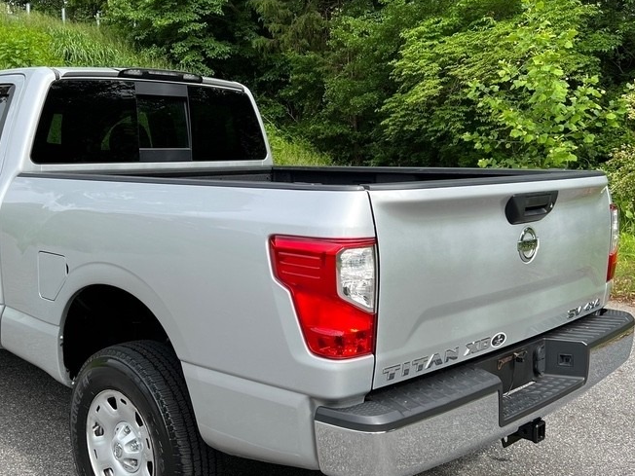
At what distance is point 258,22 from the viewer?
22.3 meters

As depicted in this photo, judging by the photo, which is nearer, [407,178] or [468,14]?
[407,178]

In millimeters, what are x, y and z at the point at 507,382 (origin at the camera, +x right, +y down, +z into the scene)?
(695, 530, 2705)

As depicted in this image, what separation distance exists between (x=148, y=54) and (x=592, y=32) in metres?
11.9

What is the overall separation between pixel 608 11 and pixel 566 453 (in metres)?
14.7

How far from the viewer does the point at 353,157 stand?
19443 mm

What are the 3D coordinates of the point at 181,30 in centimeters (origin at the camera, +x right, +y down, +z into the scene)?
(-397, -607, 2040)

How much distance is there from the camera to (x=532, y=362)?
9.27 ft

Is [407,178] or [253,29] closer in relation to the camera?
[407,178]

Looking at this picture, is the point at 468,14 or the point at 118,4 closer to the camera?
the point at 468,14

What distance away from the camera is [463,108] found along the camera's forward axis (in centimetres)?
1355

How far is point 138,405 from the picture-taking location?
2.52 metres

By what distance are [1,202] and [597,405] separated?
3.50m

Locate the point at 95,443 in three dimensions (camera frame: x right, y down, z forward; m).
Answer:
(-0.88, 0.81, 2.75)

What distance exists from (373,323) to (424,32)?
1266 cm

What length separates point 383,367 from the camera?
2.19 meters

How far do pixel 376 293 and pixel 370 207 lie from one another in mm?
253

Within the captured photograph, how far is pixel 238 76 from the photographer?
2261 cm

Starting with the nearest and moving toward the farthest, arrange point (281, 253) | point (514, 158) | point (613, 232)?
point (281, 253) < point (613, 232) < point (514, 158)

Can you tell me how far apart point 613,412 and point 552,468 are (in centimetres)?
94

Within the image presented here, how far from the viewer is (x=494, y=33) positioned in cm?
1197

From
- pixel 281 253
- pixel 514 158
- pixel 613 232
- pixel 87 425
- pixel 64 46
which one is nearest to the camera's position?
pixel 281 253

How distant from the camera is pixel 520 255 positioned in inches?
104
